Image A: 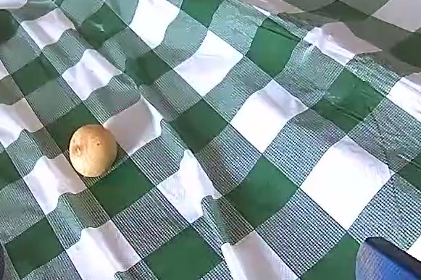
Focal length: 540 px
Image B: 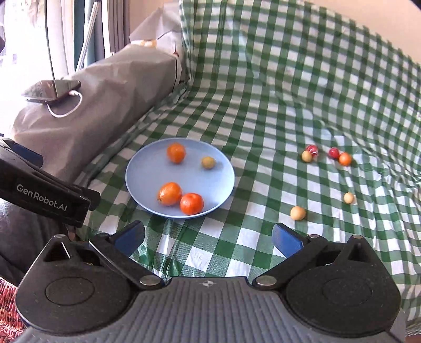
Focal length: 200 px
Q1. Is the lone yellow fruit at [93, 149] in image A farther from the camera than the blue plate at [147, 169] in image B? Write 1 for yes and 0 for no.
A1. 0

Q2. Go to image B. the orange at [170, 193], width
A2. 3.6 cm.

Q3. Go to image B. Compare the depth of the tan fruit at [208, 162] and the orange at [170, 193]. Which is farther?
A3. The tan fruit.

